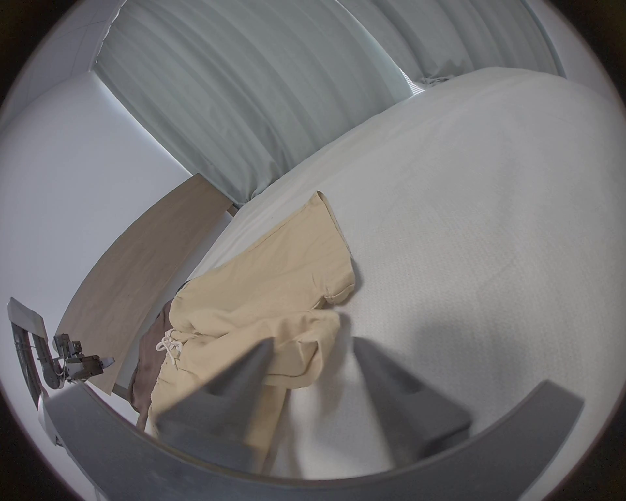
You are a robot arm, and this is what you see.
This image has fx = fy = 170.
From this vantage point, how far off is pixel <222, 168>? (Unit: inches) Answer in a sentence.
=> Pixel <222, 168> lies at roughly 43.8in from the camera.
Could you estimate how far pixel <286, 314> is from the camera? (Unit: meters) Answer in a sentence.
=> Relative to the camera, pixel <286, 314> sits at a depth of 0.119m.
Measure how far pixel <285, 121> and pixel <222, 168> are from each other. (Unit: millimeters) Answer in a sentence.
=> Measured point to point, pixel <285, 121> and pixel <222, 168> are 603mm apart.
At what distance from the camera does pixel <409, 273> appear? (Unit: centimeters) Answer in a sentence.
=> The camera sees pixel <409, 273> at a depth of 10.5cm.
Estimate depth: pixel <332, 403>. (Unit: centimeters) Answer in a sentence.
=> Relative to the camera, pixel <332, 403> sits at a depth of 8.0cm.
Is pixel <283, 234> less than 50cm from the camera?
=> Yep.
